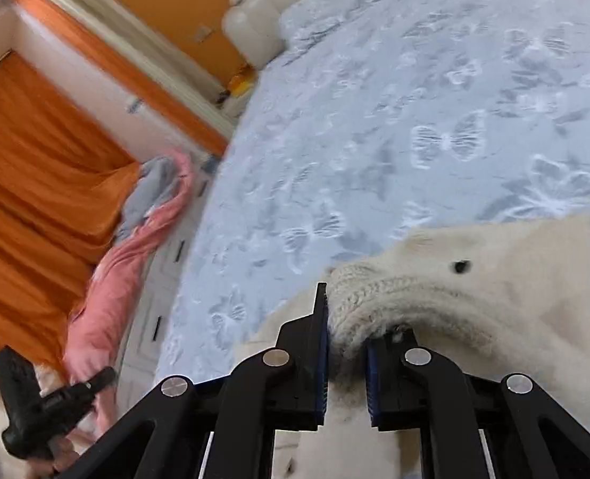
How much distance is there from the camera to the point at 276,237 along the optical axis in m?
0.66

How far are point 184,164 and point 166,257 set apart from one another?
0.62 m

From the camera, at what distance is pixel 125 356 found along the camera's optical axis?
53.55 inches

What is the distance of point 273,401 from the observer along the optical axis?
7.2 centimetres

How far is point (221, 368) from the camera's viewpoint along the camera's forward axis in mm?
585

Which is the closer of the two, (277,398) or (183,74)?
(277,398)

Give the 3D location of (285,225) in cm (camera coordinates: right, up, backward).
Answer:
(-1.8, 2.8, -65.8)

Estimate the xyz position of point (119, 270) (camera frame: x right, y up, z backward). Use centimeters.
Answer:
(-90.6, -17.4, -152.4)

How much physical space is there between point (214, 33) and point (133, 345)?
6.373 feet

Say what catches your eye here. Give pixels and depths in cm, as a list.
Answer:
- cream knitted garment (513, 296): 23.4 cm

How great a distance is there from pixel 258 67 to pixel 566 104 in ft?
5.79

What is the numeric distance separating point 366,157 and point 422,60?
271mm

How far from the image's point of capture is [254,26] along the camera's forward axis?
1528 millimetres

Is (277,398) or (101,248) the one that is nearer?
(277,398)

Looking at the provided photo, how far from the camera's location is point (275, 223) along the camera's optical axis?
0.69 meters

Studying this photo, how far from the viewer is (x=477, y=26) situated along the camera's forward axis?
502 millimetres

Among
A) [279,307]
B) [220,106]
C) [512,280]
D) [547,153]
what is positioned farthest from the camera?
[220,106]

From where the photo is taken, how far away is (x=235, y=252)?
0.76 metres
